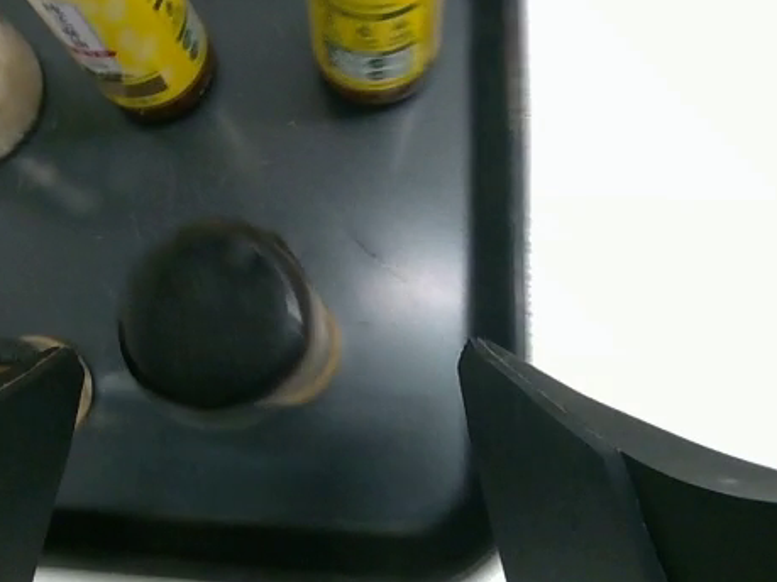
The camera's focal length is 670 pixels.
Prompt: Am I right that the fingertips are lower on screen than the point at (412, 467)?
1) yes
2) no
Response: 2) no

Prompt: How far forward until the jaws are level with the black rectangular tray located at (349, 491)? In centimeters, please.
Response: 0.7 centimeters

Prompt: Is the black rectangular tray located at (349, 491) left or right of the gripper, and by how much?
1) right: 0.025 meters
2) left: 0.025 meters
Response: 1) right: 0.025 meters

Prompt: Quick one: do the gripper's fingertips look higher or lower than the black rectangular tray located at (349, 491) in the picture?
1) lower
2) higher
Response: 2) higher

